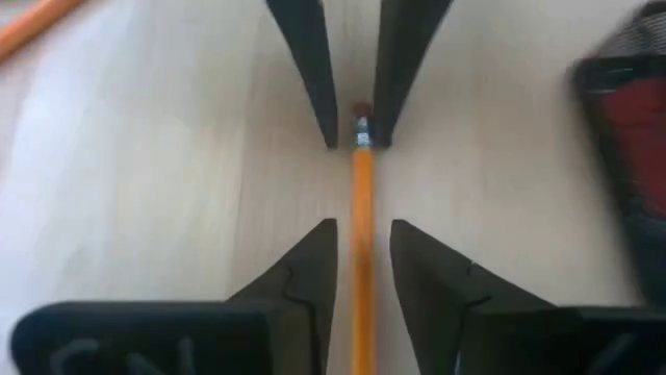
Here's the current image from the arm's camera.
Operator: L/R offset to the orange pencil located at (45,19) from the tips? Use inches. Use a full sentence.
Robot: The horizontal offset in the image from the tool tip to the orange pencil located at (45,19) is 5.4 inches to the left.
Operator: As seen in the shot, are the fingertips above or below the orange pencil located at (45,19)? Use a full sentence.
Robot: The fingertips appear below the orange pencil located at (45,19) in the shot.
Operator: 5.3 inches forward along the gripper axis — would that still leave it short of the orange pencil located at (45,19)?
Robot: No.
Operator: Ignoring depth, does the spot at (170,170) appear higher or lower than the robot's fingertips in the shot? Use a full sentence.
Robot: In the shot, the spot at (170,170) appears higher than the robot's fingertips.
